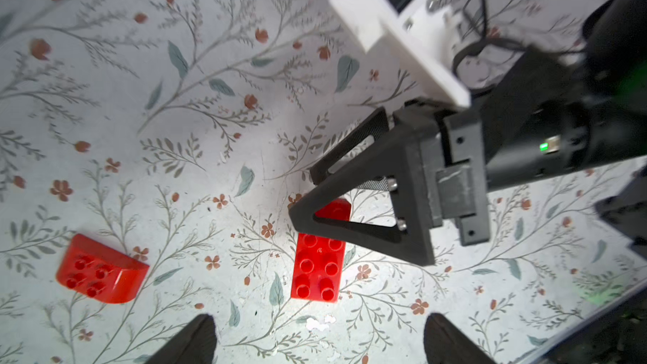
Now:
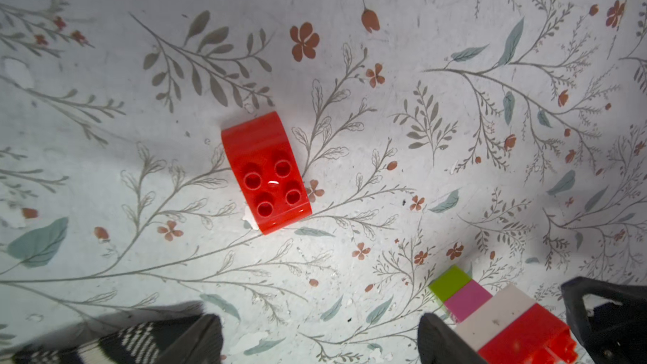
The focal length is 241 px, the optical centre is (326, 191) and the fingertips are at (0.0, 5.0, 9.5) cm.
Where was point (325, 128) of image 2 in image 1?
[113, 216]
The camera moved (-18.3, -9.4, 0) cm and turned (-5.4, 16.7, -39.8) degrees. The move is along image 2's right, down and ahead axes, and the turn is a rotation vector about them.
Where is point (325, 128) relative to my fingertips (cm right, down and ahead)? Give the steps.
Same point in image 1: (113, 216)
Lens distortion: small
With the camera's turn undone = (113, 216) rotated by (5.4, -16.7, 39.8) degrees = (-2, -34)
Shift in x = -2 - 325 = -327 px
Pixels from centre = -2 - 326 = -328 px
Depth = (focal length * move right - pixels from centre * move ahead) / shift = (241 * (-18.3) - (-328) * 0) / (-327) = (-4410.3 - 0) / (-327) = -4410.3 / (-327) = 13.5 cm
Right of the camera ~ -0.1 cm
Down from the camera ~ -3.3 cm
Offset = (right, down, depth) - fingertips = (-0.1, -3.3, 13.5) - (0.0, 5.0, 9.5) = (-0.1, -8.3, 4.0) cm
Between the fingers? no
